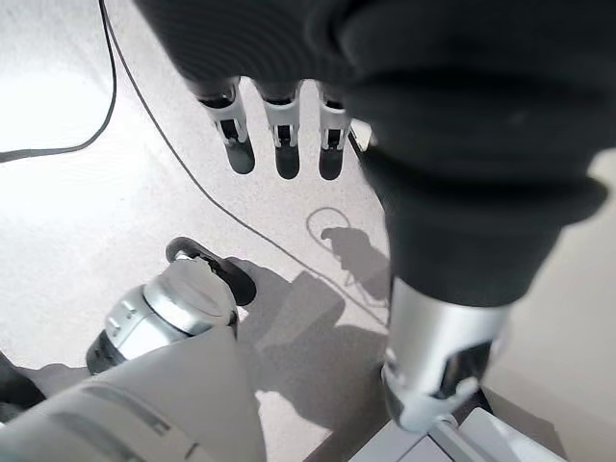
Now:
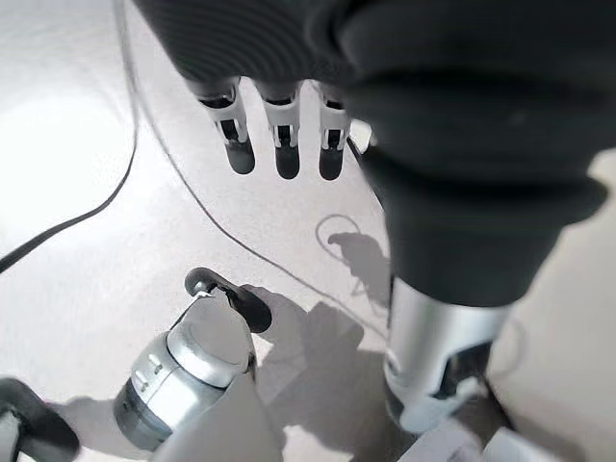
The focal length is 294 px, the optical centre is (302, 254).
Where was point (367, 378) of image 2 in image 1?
[350, 355]
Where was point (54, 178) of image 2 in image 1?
[26, 135]
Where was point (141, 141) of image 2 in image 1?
[121, 100]
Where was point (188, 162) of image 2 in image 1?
[171, 125]
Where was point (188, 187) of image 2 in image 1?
[174, 153]
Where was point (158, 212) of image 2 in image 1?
[138, 177]
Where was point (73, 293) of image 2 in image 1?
[47, 258]
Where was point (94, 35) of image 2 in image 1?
out of view
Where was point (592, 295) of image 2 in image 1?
[576, 270]
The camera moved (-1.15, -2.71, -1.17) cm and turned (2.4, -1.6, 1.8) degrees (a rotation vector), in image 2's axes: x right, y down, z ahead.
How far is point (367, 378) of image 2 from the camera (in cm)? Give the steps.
Same point in image 1: (350, 355)
Lens distortion: small
With the camera's turn undone = (350, 355) rotated by (-2.4, 1.6, -1.8) degrees = (363, 368)
Shift in y = 368 − 378 = -10 px
Pixels from centre = 368 − 254 = 114 px
Depth = (focal length × move down − pixels from centre × move ahead) ÷ shift = (294 × (-2.71) − 114 × (-1.17)) ÷ (-10) = (-796.74 − (-133.38)) ÷ (-10) = -663.36 ÷ (-10) = 66.3 cm
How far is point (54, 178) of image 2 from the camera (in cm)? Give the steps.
Same point in image 1: (26, 135)
Lens distortion: too large to triangulate
Depth by eye ≈ 51.8 cm
